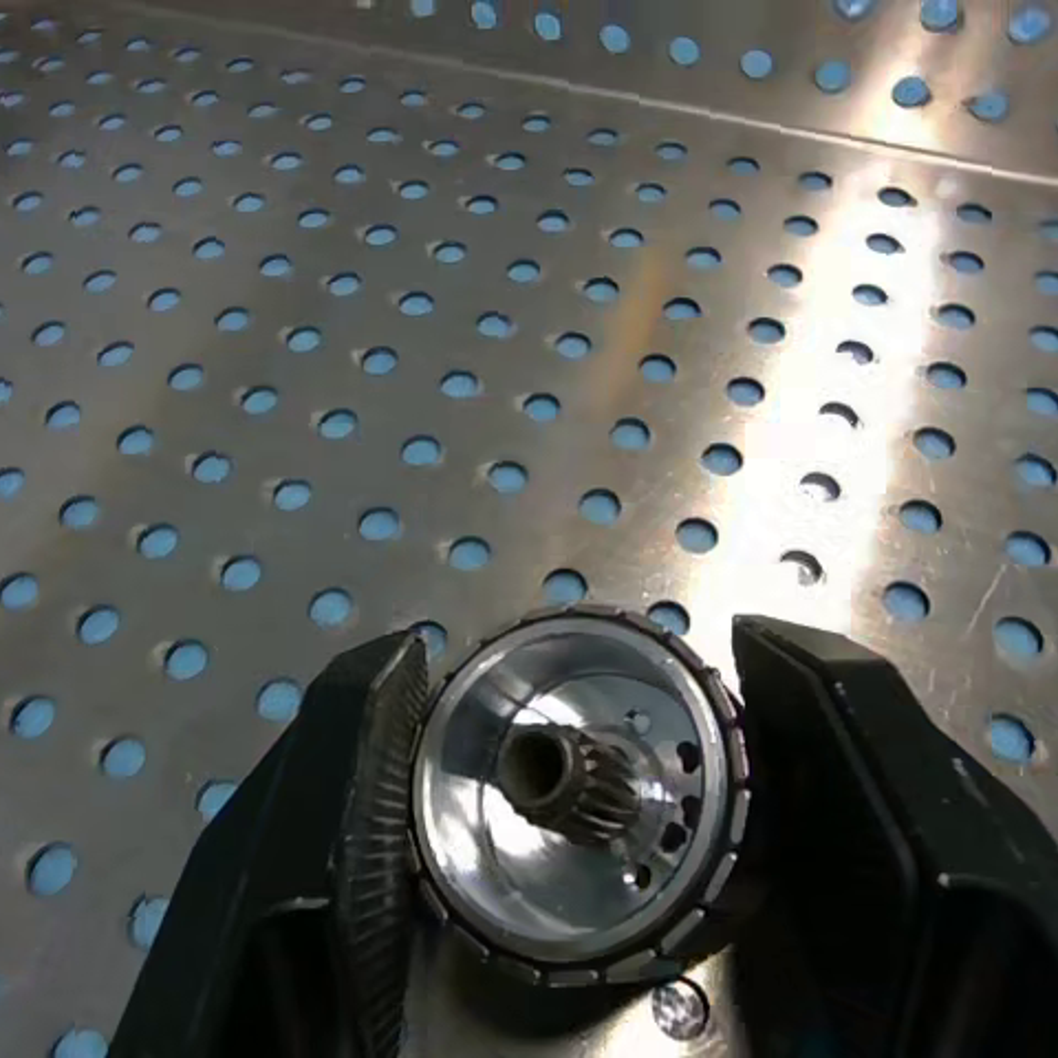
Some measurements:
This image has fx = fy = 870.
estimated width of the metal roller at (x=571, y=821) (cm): 3
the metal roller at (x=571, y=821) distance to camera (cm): 9
